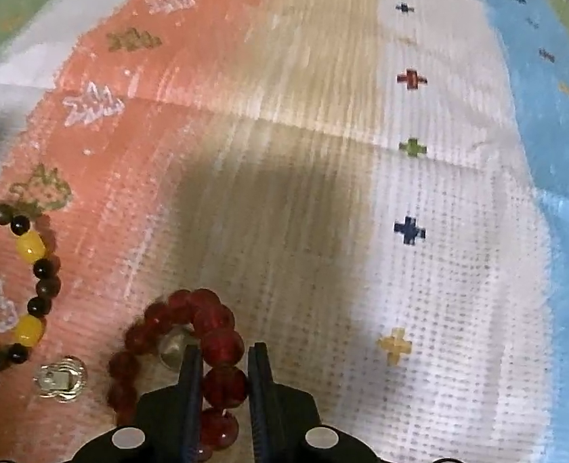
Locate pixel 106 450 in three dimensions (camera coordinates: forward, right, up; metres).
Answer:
(0.068, -0.034, -0.043)

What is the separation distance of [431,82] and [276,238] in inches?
6.50

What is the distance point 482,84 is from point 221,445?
0.286 m

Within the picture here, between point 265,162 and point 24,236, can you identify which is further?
point 265,162

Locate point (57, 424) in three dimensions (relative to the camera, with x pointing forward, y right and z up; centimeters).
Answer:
(14.2, -9.4, -8.1)

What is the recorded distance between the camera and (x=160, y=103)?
23.3 centimetres

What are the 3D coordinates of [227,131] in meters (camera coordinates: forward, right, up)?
(0.225, -0.030, 0.055)

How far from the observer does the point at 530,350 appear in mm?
175

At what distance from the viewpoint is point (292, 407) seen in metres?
0.093

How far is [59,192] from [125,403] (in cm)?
11.7

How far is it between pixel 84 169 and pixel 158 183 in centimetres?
4.5

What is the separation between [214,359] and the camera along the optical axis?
0.399 feet

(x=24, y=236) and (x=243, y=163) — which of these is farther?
(x=243, y=163)

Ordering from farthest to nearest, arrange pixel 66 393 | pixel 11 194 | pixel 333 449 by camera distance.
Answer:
pixel 11 194 > pixel 66 393 > pixel 333 449

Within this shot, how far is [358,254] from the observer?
0.194 m

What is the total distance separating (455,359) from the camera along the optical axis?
0.172 meters

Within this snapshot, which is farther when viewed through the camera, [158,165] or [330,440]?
[158,165]

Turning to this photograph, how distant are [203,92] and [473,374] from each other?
212 mm

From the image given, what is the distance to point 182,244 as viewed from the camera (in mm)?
189

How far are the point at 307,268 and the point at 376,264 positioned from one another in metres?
0.033

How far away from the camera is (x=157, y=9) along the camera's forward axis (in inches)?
11.31

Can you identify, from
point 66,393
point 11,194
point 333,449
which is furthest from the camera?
point 11,194

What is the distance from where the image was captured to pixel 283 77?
0.826ft
